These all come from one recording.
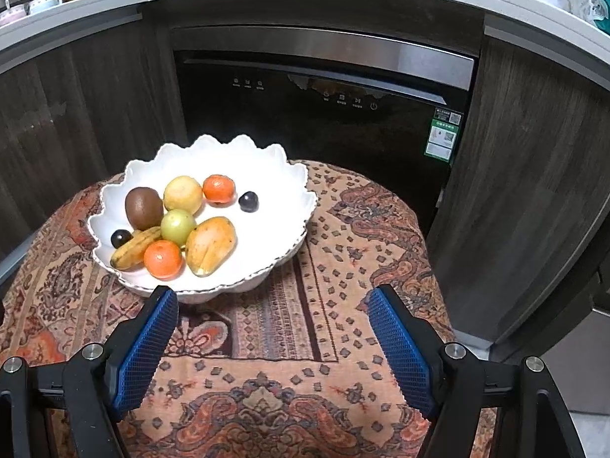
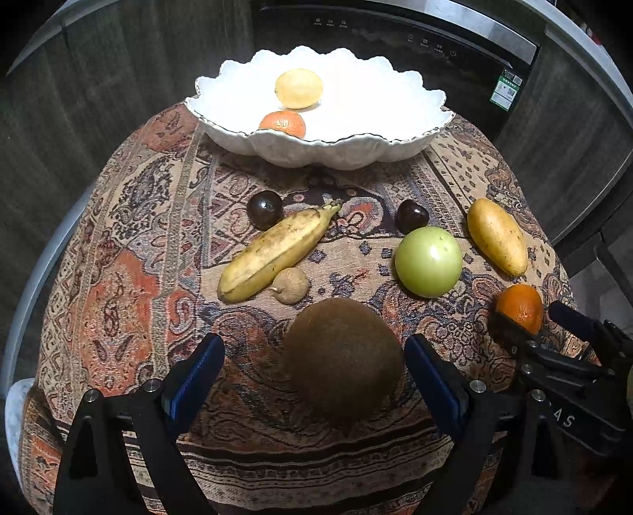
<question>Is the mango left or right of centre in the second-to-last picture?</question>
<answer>left</answer>
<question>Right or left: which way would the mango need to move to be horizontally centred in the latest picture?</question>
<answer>left</answer>
